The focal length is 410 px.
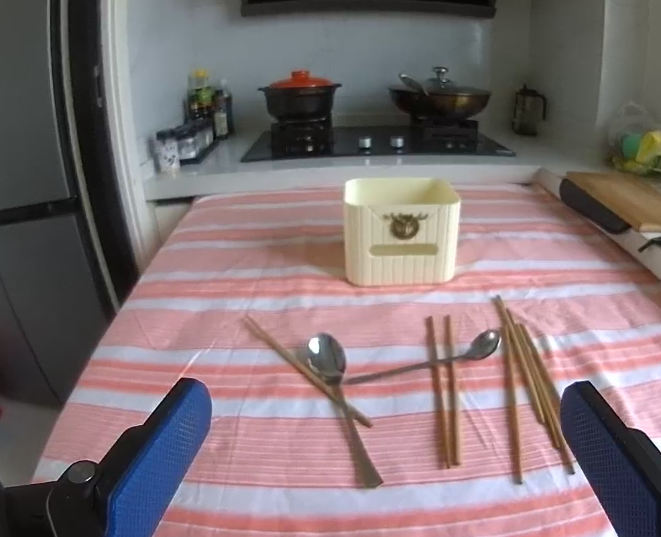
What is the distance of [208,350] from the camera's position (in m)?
0.490

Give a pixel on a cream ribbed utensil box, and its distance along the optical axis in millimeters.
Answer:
(402, 240), 562 millimeters

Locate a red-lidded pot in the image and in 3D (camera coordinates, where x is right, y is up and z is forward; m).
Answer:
[297,92], at (-0.104, 0.496, 1.101)

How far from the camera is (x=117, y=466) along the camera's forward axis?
7.3cm

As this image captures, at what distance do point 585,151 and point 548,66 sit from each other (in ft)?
1.278

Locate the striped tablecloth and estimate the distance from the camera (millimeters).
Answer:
(268,532), 278 millimeters

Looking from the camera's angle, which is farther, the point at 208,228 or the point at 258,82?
the point at 258,82

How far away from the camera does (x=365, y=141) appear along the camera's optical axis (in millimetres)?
1073

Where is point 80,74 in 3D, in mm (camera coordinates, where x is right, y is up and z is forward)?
(-603, 444, 765)

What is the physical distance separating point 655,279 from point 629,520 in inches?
27.41

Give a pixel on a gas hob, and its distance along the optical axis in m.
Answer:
[375,142], 1.162 m

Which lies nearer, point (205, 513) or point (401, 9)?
point (205, 513)

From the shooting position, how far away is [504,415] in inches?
14.51

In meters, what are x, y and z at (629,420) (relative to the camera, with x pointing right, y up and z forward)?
(0.301, -0.161, 0.323)

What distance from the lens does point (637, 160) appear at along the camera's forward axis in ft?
2.808

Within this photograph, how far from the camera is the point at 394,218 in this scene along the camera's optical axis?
547 mm

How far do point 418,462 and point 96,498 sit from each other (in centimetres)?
32.3

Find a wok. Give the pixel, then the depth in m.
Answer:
[440, 96], 1.048 m

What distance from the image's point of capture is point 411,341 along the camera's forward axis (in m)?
0.486

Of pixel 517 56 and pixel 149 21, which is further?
pixel 517 56

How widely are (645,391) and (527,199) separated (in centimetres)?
63.3

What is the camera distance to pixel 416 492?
30.5cm
